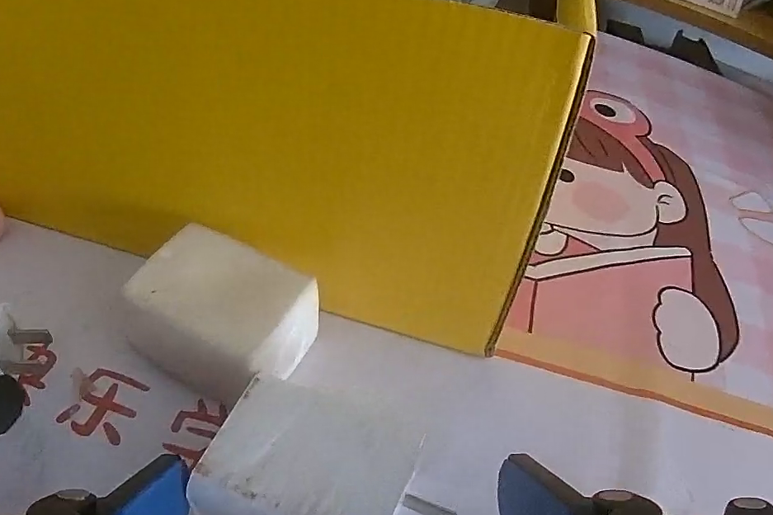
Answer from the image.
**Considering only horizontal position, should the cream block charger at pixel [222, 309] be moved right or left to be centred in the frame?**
right

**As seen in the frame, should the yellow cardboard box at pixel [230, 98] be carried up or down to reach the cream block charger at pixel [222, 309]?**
down

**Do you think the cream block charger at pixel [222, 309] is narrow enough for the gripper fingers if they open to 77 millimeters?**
yes

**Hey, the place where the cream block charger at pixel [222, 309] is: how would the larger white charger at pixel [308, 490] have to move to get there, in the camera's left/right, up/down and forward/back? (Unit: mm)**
27 to the left / 44 up / 33 forward

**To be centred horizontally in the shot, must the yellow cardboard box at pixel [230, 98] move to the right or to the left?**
right

